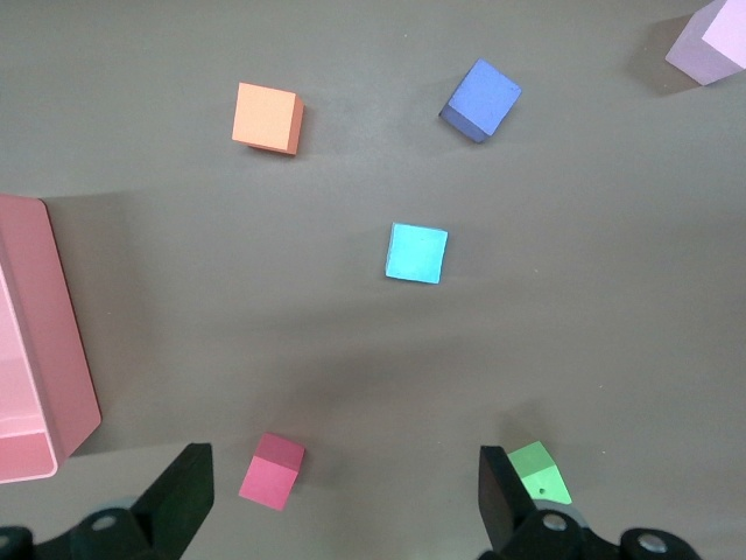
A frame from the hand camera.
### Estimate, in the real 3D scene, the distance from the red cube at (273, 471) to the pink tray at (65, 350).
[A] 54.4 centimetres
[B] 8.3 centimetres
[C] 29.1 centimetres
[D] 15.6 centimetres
C

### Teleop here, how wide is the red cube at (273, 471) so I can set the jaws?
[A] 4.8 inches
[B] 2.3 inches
B

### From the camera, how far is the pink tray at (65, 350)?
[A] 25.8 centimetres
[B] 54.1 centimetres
B

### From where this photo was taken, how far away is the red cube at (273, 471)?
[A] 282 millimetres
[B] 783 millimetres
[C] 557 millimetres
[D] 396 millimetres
C

